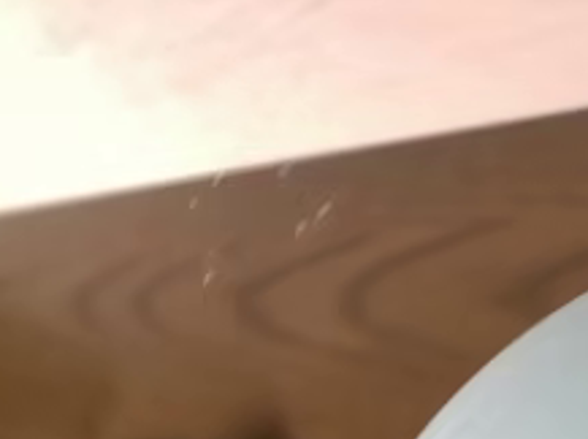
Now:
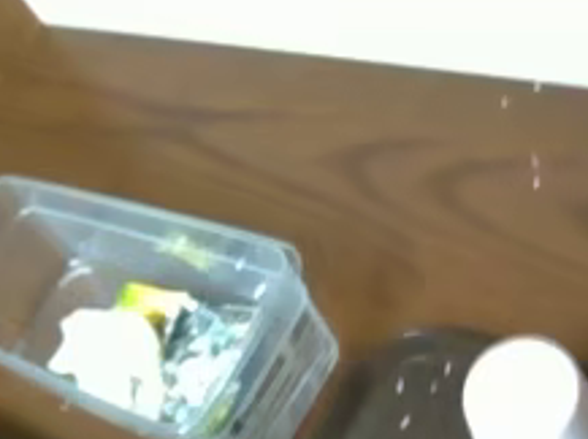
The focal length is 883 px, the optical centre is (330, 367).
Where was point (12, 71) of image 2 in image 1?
out of view
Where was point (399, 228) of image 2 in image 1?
[109, 354]
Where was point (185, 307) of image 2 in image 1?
out of view
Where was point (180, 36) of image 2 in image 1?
out of view
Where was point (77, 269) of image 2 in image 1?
out of view
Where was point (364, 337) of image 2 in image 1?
out of view
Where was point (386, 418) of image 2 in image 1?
out of view
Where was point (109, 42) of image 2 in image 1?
out of view
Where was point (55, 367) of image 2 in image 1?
out of view
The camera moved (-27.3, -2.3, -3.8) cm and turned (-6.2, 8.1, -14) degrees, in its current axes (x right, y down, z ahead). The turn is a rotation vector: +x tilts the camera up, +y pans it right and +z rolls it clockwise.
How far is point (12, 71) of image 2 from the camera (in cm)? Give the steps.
Match in image 1: out of view, so can't triangulate
Depth by eye ≈ 98.3 cm
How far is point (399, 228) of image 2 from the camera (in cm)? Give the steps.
Match in image 1: (109, 354)
Lens distortion: small
Corrected for the turn = (109, 354) rotated by (6.2, -8.1, 14) degrees = (-9, 184)
Parallax in x = -9 - 399 = -408 px
Pixels from centre = -9 - 330 = -339 px
Depth = (focal length × move right - pixels from centre × move ahead) / parallax = (883 × (-27.3) - (-339) × (-3.8)) / (-408) = (-24105.9 - 1288.2) / (-408) = -25394.1 / (-408) = 62.2 cm
